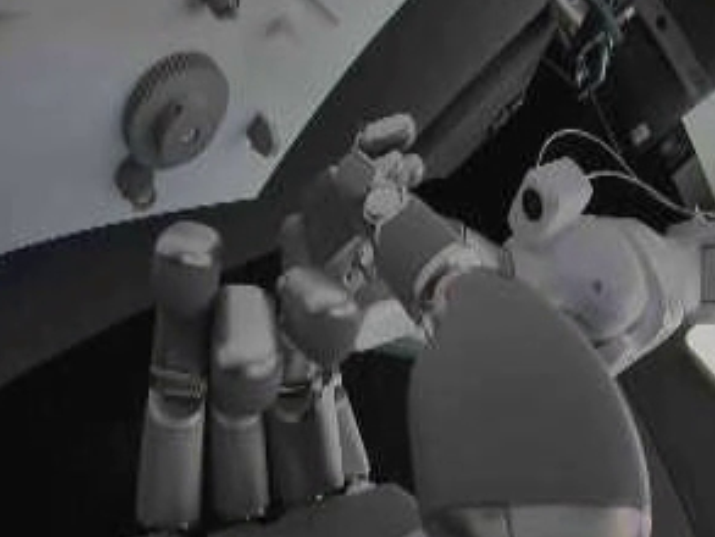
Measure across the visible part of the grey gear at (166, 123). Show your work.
Physical size: about 5.6 cm
Endpoints: (146, 165), (202, 53)
Size in the image = sqrt((202 - 146)^2 + (165 - 53)^2) = 125 px
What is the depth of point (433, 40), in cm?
34.1
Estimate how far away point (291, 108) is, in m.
0.249
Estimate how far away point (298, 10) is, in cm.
16.5
